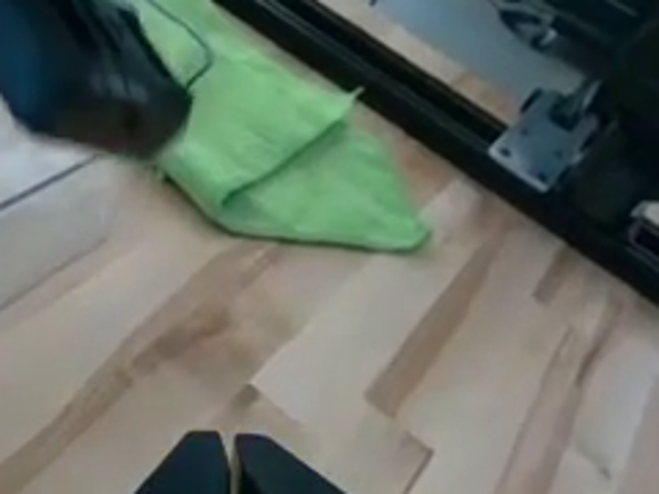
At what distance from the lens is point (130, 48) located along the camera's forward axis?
0.621 ft

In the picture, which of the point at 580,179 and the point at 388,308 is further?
the point at 580,179

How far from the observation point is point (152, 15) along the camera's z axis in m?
0.61

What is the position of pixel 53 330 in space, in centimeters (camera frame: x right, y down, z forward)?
(-12.1, 3.6, 37.6)

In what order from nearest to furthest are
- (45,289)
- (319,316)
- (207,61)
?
(45,289) < (319,316) < (207,61)

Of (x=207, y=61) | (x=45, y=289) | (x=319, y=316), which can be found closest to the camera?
(x=45, y=289)

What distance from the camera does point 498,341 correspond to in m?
0.54

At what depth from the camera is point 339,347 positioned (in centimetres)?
46.4

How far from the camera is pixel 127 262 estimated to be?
1.422ft

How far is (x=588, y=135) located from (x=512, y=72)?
2.80 metres

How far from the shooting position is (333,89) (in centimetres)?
68.9

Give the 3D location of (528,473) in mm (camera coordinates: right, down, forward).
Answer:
(96, 113, 460)

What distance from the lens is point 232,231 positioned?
19.47 inches

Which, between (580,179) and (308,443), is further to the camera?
(580,179)

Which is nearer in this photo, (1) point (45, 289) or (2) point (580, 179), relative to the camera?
(1) point (45, 289)

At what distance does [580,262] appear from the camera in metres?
0.66

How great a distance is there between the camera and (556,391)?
20.72 inches

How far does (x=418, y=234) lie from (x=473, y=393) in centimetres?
12.4

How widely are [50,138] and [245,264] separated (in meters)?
0.30

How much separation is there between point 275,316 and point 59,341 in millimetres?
123

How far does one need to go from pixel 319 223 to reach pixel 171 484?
17.72 inches

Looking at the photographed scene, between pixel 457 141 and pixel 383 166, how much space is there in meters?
0.08

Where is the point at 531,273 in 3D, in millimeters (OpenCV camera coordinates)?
(126, 18, 614)
